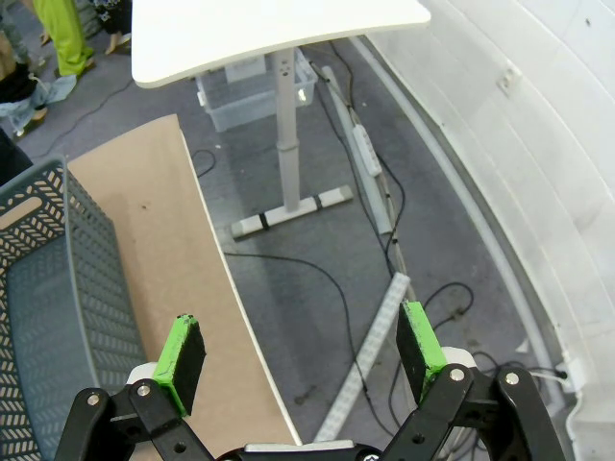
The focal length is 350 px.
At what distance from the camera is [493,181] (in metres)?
1.250

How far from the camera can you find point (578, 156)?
787 millimetres

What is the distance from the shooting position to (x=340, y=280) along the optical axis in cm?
128.7

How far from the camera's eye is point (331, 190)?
1399 mm

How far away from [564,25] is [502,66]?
326 millimetres

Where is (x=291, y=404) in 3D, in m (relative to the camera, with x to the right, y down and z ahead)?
(-0.053, 0.571, 1.130)

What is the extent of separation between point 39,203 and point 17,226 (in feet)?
0.300

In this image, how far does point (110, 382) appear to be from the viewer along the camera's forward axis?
0.753ft

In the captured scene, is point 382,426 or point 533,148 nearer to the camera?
point 533,148

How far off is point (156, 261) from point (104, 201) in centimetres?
12.6

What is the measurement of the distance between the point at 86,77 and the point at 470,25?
2.170 meters

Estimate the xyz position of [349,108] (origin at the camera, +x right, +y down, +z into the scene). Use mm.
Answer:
(203, -633, 1583)

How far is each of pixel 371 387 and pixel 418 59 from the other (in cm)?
140.1

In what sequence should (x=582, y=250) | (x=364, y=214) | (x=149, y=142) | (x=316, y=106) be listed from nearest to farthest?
(x=149, y=142) < (x=582, y=250) < (x=364, y=214) < (x=316, y=106)

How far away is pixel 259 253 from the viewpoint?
4.371 ft

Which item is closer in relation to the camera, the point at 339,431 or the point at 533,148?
the point at 533,148

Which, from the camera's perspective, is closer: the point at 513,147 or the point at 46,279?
the point at 46,279

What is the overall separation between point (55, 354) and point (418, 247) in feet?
4.105

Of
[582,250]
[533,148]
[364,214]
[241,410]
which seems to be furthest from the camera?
[364,214]

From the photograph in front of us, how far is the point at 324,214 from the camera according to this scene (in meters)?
1.389

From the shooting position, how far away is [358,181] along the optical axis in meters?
1.447

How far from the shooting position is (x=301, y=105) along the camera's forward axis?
1603 mm

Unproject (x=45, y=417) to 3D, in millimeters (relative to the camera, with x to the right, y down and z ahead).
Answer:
(-317, 215, 298)
